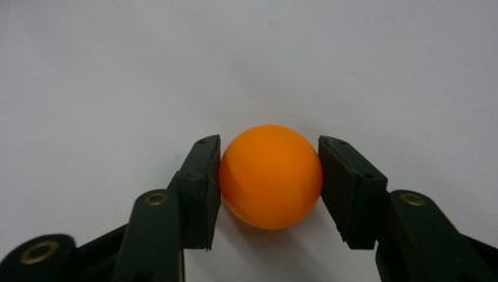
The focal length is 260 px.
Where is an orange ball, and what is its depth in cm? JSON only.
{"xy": [270, 176], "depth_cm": 7.3}
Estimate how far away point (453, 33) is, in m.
0.160
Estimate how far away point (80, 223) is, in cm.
10.8
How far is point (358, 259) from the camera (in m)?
0.110
